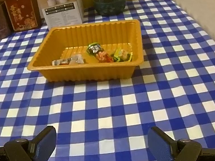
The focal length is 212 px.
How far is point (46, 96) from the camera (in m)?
0.498
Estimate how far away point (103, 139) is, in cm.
38.0
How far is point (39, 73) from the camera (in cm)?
57.4
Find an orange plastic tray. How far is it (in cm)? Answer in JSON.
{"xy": [43, 60], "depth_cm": 54.3}
